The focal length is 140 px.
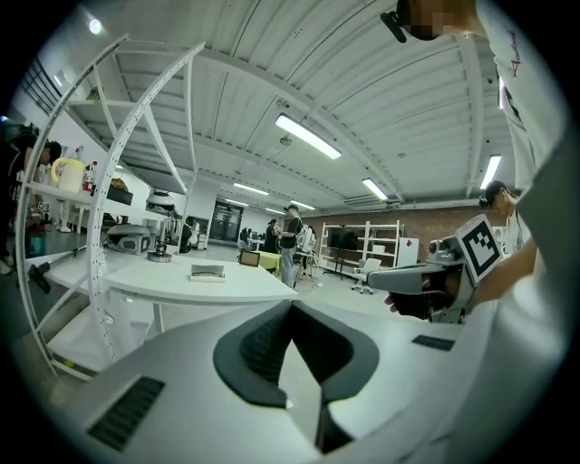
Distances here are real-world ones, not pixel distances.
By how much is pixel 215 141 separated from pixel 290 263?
302.8cm

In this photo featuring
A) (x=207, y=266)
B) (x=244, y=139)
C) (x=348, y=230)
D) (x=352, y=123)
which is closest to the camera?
(x=207, y=266)

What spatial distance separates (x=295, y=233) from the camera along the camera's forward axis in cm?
240.2

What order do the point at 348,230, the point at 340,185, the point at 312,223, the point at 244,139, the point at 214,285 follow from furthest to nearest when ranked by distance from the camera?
the point at 312,223 > the point at 348,230 > the point at 340,185 > the point at 244,139 > the point at 214,285

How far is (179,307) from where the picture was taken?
1.186 feet

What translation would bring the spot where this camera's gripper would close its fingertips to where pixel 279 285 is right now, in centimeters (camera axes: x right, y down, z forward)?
(-5.9, 24.5, 59.9)

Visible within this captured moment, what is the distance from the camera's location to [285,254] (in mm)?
2458

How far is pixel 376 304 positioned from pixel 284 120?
3461 millimetres

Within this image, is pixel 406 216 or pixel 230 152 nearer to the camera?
pixel 230 152

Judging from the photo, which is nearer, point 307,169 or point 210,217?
point 307,169

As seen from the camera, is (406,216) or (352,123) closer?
(352,123)

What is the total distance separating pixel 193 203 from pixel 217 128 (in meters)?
3.137

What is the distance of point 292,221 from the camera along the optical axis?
2459 millimetres

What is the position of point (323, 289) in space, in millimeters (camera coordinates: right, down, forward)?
(798, 1357, 2916)

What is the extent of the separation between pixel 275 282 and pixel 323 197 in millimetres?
4636

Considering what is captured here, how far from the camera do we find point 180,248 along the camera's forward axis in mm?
2514

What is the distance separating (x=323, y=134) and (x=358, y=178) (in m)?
1.698

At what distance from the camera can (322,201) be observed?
516.2 centimetres

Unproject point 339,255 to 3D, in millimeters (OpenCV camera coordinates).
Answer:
(1795, 892, 4653)

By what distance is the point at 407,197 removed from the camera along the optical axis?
3441 mm

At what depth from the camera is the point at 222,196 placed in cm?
466.8

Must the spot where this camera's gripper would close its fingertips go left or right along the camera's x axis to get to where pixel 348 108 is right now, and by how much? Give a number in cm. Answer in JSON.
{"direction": "right", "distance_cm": 83.2}

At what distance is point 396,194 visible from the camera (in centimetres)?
323.2

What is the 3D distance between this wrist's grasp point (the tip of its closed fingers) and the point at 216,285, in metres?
0.558

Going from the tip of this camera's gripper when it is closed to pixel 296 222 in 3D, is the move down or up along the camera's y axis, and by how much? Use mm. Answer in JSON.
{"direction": "up", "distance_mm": 190}

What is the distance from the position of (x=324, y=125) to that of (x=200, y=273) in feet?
7.268

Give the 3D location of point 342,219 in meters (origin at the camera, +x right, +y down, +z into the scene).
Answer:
(2.044, -0.399, 5.042)
